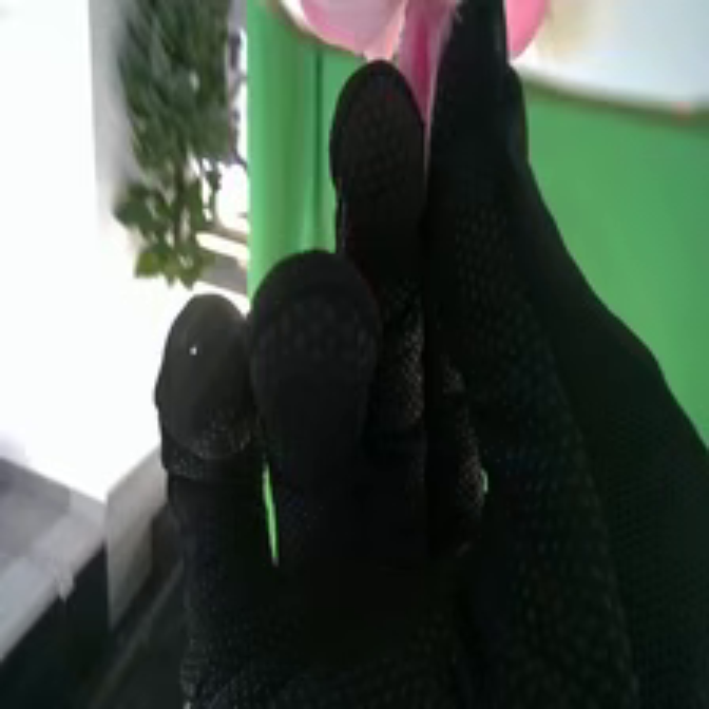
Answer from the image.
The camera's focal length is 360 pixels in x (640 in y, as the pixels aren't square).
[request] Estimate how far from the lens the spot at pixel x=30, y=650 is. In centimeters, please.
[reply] about 226.3 centimeters
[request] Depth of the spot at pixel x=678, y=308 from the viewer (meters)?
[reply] about 1.031 meters
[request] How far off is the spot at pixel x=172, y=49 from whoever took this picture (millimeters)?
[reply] about 2387 millimeters
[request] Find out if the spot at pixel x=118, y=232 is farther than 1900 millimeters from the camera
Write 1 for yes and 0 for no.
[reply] 1
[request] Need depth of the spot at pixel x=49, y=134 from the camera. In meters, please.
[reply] about 2.296 meters
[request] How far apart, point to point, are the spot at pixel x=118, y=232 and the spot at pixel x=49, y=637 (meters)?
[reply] about 1.591 meters
